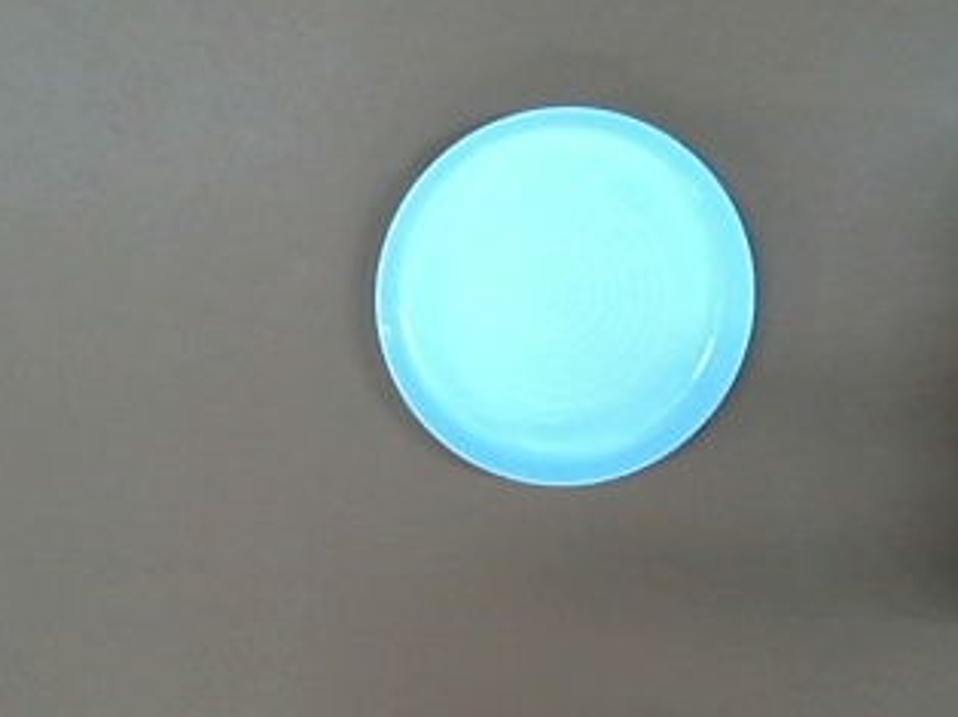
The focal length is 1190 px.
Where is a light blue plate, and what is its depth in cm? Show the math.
Location: (569, 266)
Opposite edges: (376, 295), (755, 295)
Size in pixels = 755 - 376 = 379 px
Actual size ≈ 18.6 cm
Depth = focal length × actual size / size in pixels = 1190 × 18.6 / 379 = 58.4 cm
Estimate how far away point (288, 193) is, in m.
0.594
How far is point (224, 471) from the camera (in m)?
0.621
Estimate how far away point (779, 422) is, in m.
0.609
